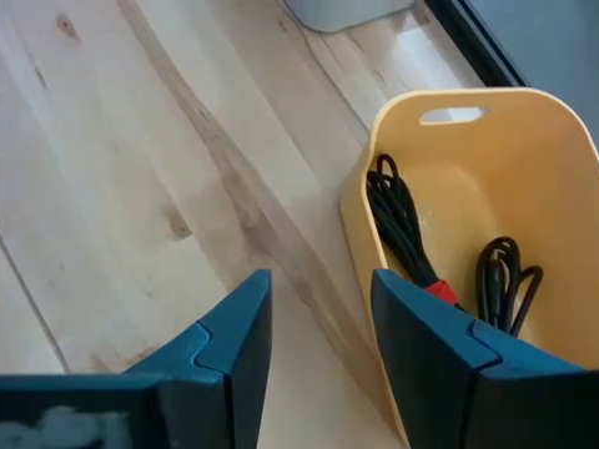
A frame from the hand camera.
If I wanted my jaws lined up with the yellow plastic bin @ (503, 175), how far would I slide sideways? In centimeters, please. 13.6cm right
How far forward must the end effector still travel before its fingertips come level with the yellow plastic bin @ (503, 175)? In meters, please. 0.178m
